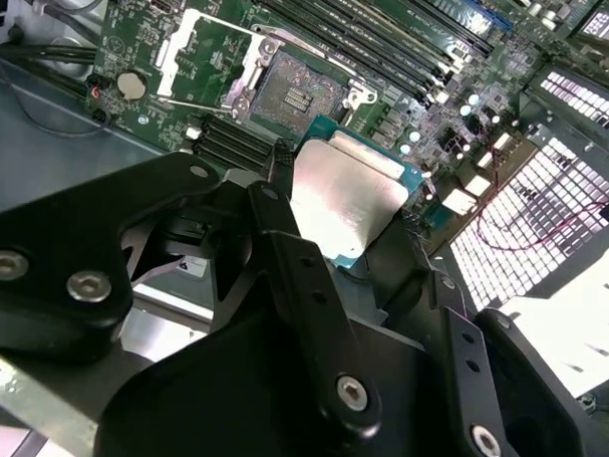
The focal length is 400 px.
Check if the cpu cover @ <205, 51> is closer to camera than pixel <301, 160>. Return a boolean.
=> False
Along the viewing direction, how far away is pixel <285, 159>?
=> 0.138 m
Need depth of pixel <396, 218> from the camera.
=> 0.149 m
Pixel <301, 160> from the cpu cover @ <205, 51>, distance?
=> 0.190 m
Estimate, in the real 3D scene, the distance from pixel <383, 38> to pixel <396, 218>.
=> 0.178 m
